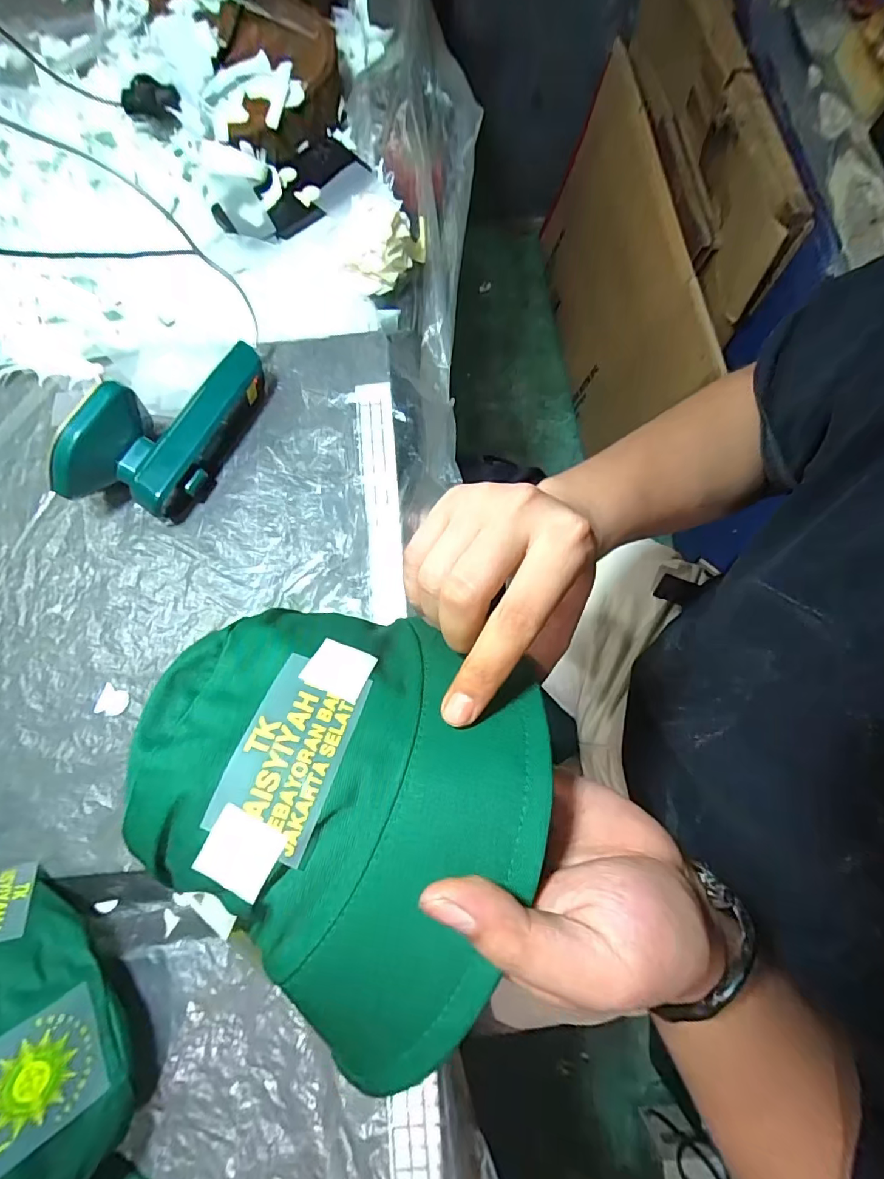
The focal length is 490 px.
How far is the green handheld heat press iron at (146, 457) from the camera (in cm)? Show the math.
Edges: (59, 430), (246, 430)
Actual size across the line of sight: about 15.6 cm
Size in pixels = 246 - 59 = 187 px
Distance from the camera = focal length * actual size / size in pixels = 490 * 15.6 / 187 = 40.9 cm
